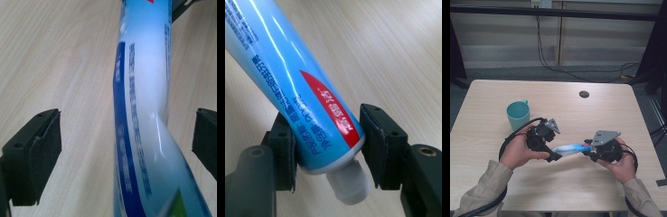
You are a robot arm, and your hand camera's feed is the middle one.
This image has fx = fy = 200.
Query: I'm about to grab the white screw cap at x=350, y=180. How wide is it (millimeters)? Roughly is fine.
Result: 15 millimeters.
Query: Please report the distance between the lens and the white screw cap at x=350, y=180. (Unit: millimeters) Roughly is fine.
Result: 86 millimeters.
